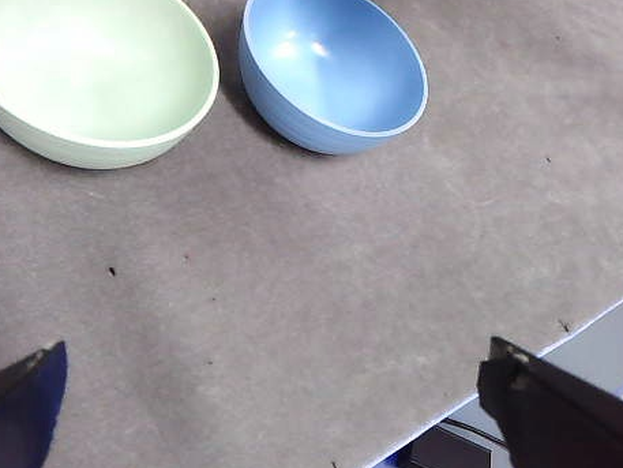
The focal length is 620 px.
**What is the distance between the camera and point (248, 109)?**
43.1 cm

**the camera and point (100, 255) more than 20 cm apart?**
yes

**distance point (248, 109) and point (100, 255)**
15.8 cm

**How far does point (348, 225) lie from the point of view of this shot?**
41.9 cm

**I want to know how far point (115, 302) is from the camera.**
32.0 cm

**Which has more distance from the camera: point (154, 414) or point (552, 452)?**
point (154, 414)

